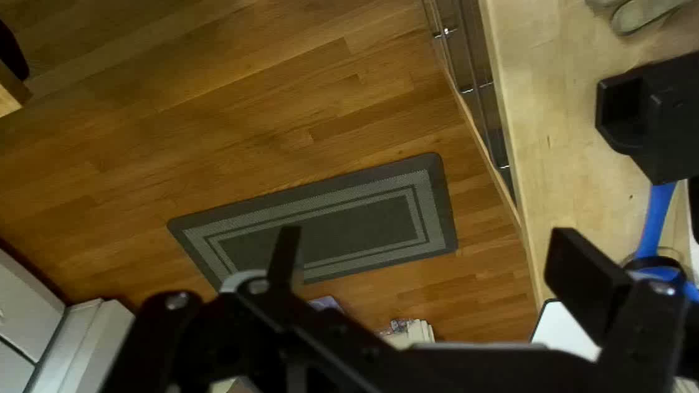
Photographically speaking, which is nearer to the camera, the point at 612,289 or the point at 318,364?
the point at 318,364

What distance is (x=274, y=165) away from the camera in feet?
4.978

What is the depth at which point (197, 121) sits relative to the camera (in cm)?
138.4

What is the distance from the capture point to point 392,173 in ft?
5.126

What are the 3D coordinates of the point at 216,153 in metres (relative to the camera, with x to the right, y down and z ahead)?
(-0.430, -0.139, 1.465)

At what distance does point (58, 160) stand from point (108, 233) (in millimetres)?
333

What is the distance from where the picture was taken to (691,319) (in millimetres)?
113

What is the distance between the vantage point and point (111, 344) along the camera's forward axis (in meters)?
1.762

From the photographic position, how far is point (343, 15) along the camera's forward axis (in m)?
1.205

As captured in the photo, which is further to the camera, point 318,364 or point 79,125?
point 79,125

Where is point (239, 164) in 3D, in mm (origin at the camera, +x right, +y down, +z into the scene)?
(-364, -107, 1498)

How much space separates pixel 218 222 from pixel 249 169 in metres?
0.268

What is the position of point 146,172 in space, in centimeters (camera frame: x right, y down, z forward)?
(-67.1, -8.0, 149.0)

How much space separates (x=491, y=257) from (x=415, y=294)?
14.44 inches

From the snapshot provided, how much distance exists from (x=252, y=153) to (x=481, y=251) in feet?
3.215

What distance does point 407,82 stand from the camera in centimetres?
134.5

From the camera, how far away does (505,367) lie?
0.091 meters

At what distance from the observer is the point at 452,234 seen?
1767 millimetres

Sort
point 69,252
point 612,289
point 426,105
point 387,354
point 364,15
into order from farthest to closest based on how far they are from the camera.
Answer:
point 69,252 → point 426,105 → point 364,15 → point 612,289 → point 387,354

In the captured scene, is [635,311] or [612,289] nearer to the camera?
[635,311]

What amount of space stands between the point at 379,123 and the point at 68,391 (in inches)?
56.21

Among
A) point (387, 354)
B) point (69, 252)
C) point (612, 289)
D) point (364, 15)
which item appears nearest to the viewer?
point (387, 354)

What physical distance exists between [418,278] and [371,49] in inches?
40.25
